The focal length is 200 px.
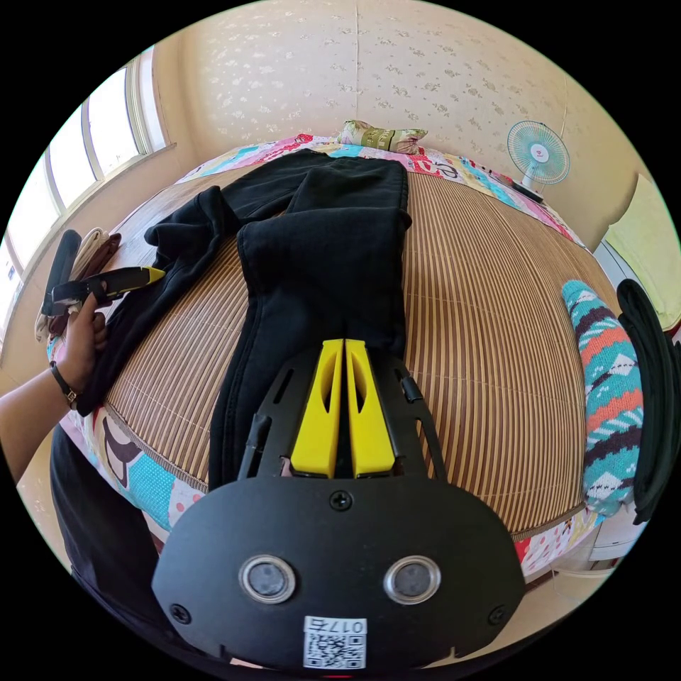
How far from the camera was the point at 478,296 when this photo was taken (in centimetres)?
24.7

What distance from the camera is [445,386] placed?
7.33 inches

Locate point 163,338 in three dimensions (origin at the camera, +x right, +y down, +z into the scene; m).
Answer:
(-0.248, -0.013, 0.215)

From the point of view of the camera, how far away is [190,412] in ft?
0.563

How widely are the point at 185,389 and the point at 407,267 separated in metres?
0.332

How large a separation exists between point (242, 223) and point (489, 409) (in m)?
0.489

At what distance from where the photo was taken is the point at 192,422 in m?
0.167

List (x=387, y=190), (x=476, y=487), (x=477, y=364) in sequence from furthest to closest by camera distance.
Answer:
(x=387, y=190)
(x=477, y=364)
(x=476, y=487)

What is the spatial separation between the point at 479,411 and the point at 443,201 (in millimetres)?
550

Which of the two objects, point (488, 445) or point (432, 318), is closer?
point (488, 445)

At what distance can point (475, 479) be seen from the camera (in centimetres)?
14.0

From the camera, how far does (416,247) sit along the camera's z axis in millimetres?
297

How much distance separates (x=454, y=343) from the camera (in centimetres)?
21.0

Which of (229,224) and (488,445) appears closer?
(488,445)

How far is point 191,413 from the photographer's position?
0.562ft

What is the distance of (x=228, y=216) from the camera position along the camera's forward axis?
0.945 feet

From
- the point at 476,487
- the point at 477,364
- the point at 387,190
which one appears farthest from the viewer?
the point at 387,190

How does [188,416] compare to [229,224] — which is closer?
[188,416]

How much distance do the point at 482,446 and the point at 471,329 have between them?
0.140m

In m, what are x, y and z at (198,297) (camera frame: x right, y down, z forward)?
(-0.210, -0.075, 0.249)

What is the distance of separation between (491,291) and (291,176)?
0.600 m

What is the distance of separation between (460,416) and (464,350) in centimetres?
7.7

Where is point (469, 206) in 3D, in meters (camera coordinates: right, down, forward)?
(0.381, -0.416, 0.425)
